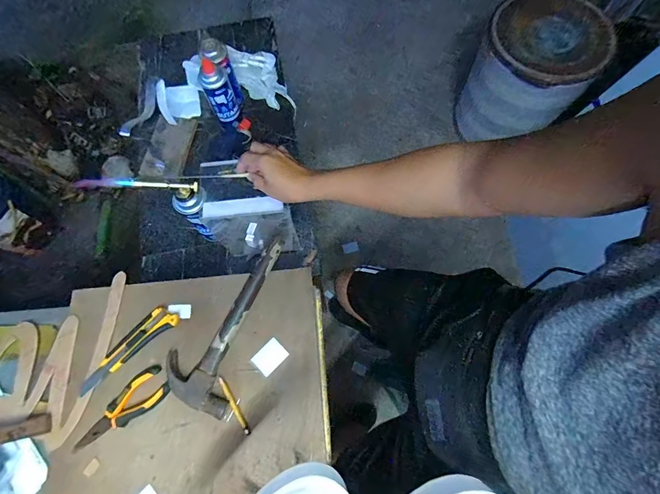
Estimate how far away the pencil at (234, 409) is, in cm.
54.8
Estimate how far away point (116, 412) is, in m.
0.53
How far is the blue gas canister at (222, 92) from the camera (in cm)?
86.2
